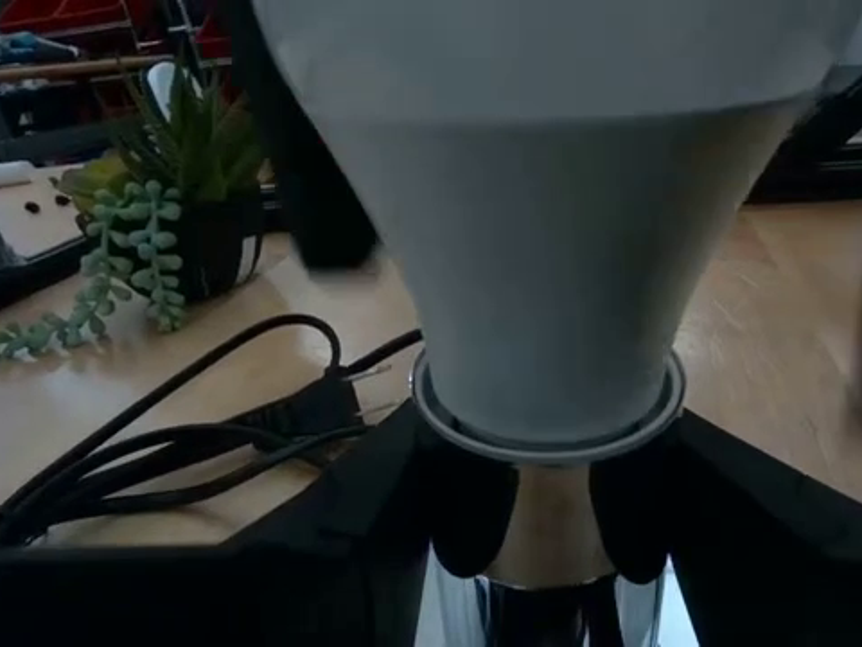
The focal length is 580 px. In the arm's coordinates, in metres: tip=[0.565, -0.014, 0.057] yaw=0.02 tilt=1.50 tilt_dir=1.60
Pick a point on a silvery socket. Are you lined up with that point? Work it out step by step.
Silvery socket: pixel (548, 611)
Where the gripper would land if lowered straight down: (562, 628)
Gap right in the picture ≈ -0.004 m
Gap up in the picture ≈ -0.029 m (measured parallel to the ground, though from here the point appears above the landing spot)
Picture right, in the arm's axes = (cos(yaw), sin(yaw)) = (cos(0.02), sin(0.02)) = (1.000, 0.020)
Picture up, in the arm's axes = (-sin(yaw), cos(yaw)) = (-0.020, 1.000)
Move = gap right · picture right + gap up · picture up = -0.004 · (1.000, 0.020) + (-0.029) · (-0.020, 1.000) = (-0.003, -0.029) m
Goal = tip + move = (0.565, -0.014) + (-0.003, -0.029) = (0.562, -0.043) m
Length of the move = √((-0.003)² + (-0.029)²) = 0.029 m
Lined up (within 0.02 m)? 0.029 ≥ 0.02, so no
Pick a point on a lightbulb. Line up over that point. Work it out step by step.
Lightbulb: pixel (546, 218)
Where the gripper would land if lowered straight down: (562, 628)
Gap right in the picture ≈ 0.000 m
Gap up in the picture ≈ -0.037 m (measured parallel to the ground, though from here the point appears above the landing spot)
Picture right, in the arm's axes = (cos(yaw), sin(yaw)) = (cos(0.02), sin(0.02)) = (1.000, 0.020)
Picture up, in the arm's axes = (-sin(yaw), cos(yaw)) = (-0.020, 1.000)
Move = gap right · picture right + gap up · picture up = 0.000 · (1.000, 0.020) + (-0.037) · (-0.020, 1.000) = (0.001, -0.037) m
Goal = tip + move = (0.565, -0.014) + (0.001, -0.037) = (0.566, -0.051) m
Length of the move = √(0.001² + (-0.037)²) = 0.037 m
Lined up to begin with (within 0.02 m)? 0.037 ≥ 0.02, so no
